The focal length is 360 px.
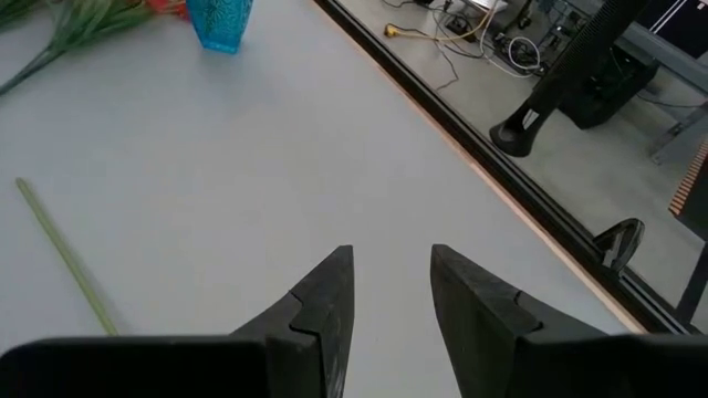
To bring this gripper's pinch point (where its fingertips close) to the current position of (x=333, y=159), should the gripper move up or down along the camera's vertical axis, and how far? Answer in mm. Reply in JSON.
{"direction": "up", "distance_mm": 64}

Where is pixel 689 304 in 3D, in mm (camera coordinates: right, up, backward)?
(1551, -485, -1671)

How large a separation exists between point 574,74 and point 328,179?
5.923ft

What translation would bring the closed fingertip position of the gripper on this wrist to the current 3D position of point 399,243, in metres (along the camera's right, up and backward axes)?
(0.029, -0.023, -0.243)

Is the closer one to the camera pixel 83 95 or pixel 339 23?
pixel 83 95

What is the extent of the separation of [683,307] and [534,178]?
878 mm

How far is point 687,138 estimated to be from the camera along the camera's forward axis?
2640 millimetres

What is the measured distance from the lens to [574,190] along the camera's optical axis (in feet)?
6.506

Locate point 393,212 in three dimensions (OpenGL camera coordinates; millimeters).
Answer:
(35, -12, -375)

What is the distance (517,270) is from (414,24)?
309.8 cm

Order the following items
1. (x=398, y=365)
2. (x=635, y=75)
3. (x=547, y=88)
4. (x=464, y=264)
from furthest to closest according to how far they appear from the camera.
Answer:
(x=635, y=75) > (x=547, y=88) > (x=398, y=365) > (x=464, y=264)

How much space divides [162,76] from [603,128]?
2921mm

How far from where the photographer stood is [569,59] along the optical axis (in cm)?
168.6

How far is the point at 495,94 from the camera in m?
2.658

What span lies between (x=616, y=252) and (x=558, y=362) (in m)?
0.434

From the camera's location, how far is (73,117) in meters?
0.332

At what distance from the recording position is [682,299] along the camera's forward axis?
5.505 feet

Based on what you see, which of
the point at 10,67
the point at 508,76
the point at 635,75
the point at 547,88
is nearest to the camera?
the point at 10,67

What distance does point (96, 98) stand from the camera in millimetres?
353

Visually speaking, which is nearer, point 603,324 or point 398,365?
point 398,365

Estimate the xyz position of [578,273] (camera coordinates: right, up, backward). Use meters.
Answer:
(0.243, -0.080, -0.396)

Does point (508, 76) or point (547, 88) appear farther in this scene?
point (508, 76)

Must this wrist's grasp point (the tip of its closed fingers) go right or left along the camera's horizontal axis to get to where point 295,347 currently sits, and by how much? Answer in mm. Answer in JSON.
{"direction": "left", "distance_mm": 19}

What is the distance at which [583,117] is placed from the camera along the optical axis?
2.438 meters

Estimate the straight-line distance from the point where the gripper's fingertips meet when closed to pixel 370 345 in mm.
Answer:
199

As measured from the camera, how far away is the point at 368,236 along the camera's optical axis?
0.347 metres

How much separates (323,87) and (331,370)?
441 mm
